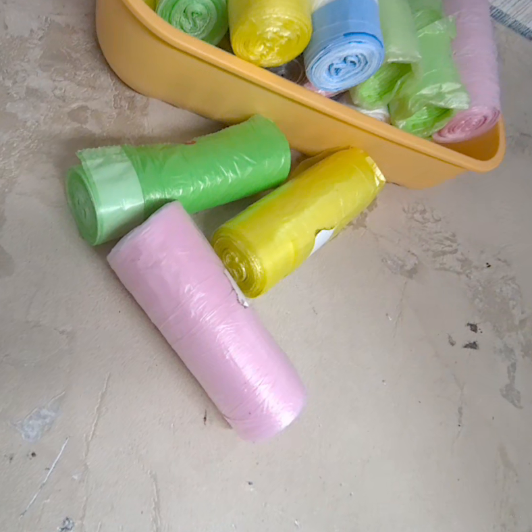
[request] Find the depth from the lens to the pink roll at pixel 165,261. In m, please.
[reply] About 0.243 m.
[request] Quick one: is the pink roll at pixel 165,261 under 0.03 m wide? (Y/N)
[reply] N.
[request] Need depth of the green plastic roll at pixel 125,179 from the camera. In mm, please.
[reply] Maybe 246 mm.
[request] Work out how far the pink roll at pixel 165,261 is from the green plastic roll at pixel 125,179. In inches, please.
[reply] That's roughly 1.9 in.
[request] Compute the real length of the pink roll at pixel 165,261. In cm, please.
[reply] 13.0 cm, roughly.
